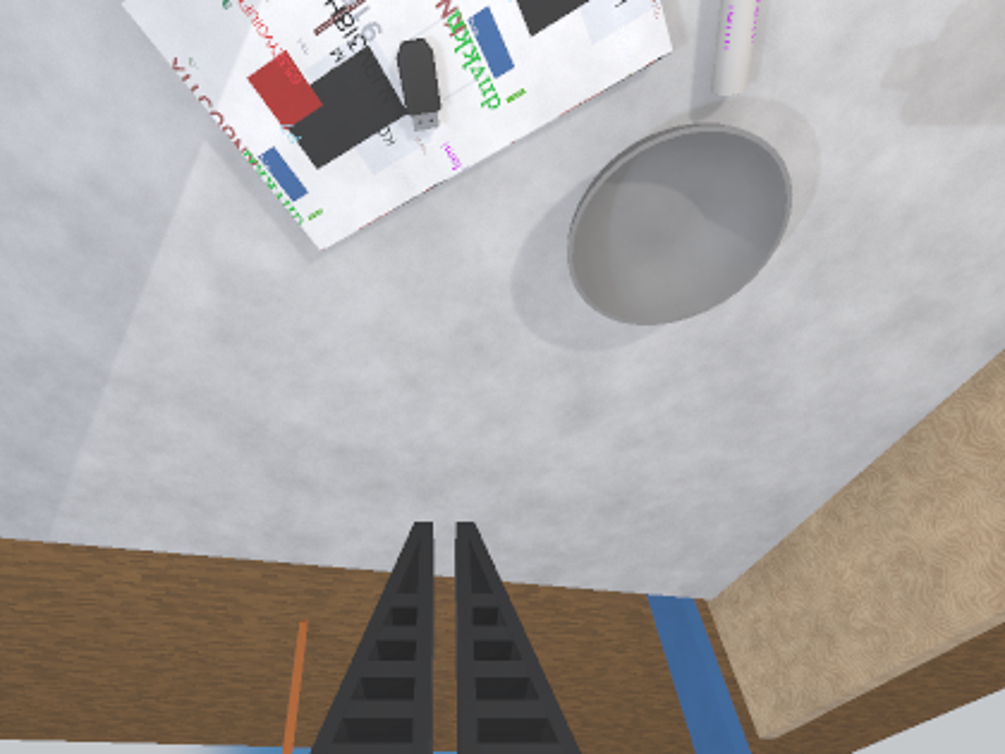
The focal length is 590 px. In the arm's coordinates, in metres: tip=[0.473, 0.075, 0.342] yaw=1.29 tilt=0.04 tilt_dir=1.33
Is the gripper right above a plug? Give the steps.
Plug: pixel (419, 82)
Going straight down, the gripper lands at: (419, 98)
Error right in the picture ≈ 0.000 m
Error up in the picture ≈ 0.007 m
Picture right, in the arm's axes = (cos(yaw), sin(yaw)) = (cos(1.29), sin(1.29)) = (0.277, 0.961)
Picture up, in the arm's axes = (-sin(yaw), cos(yaw)) = (-0.961, 0.277)
Move = error right * picture right + error up * picture up = 0.000 * (0.277, 0.961) + 0.007 * (-0.961, 0.277) = (-0.007, 0.002) m
Target = tip + move = (0.473, 0.075) + (-0.007, 0.002) = (0.466, 0.077) m
Distance to move = sqrt((-0.007)^2 + 0.002^2) = 0.007 m
Lined up (within 0.02 m)? 0.007 < 0.02, so yes
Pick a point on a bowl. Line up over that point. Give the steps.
Bowl: pixel (678, 223)
Going straight down, the gripper lands at: (419, 98)
Error right in the picture ≈ 0.169 m
Error up in the picture ≈ -0.088 m
Picture right, in the arm's axes = (cos(yaw), sin(yaw)) = (cos(1.29), sin(1.29)) = (0.277, 0.961)
Picture up, in the arm's axes = (-sin(yaw), cos(yaw)) = (-0.961, 0.277)
Move = error right * picture right + error up * picture up = 0.169 * (0.277, 0.961) + (-0.088) * (-0.961, 0.277) = (0.131, 0.138) m
Target = tip + move = (0.473, 0.075) + (0.131, 0.138) = (0.604, 0.213) m
Distance to move = sqrt(0.131^2 + 0.138^2) = 0.190 m
Lined up before moving (within 0.02 m)? 0.190 >= 0.02, so no
